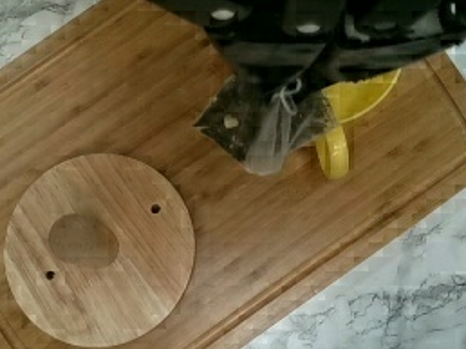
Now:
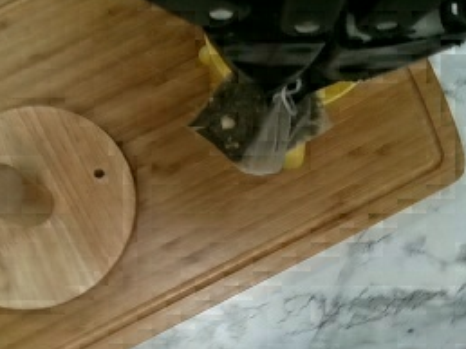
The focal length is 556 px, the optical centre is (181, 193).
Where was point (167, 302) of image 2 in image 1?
[239, 319]
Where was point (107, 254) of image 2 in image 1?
[175, 283]
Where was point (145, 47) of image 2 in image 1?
[178, 84]
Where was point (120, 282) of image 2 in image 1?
[190, 308]
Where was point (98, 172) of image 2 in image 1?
[154, 207]
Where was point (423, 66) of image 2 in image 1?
[443, 62]
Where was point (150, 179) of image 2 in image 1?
[202, 207]
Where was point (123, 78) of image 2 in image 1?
[163, 116]
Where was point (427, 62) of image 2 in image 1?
[446, 58]
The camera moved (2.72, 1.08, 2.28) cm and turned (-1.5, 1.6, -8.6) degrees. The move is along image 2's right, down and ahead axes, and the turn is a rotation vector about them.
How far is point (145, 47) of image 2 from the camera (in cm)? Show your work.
Match in image 1: (178, 84)
Lens distortion: small
Corrected for the turn = (178, 84) rotated by (1.5, -1.6, 8.6) degrees = (180, 68)
Disparity in x = 180 - 145 = 35 px
Pixels from centre = 180 - 181 = -1 px
Depth = (focal length * move right - pixels from centre * move ahead) / disparity = (556 * 2.72 - (-1) * 2.28) / 35 = (1512.32 - (-2.28)) / 35 = 1514.6 / 35 = 43.3 cm
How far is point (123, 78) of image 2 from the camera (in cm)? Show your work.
Match in image 1: (163, 116)
Lens distortion: small
Corrected for the turn = (163, 116) rotated by (1.5, -1.6, 8.6) degrees = (160, 98)
Disparity in x = 160 - 123 = 37 px
Pixels from centre = 160 - 181 = -21 px
Depth = (focal length * move right - pixels from centre * move ahead) / disparity = (556 * 2.72 - (-21) * 2.28) / 37 = (1512.32 - (-47.88)) / 37 = 1560.2 / 37 = 42.2 cm
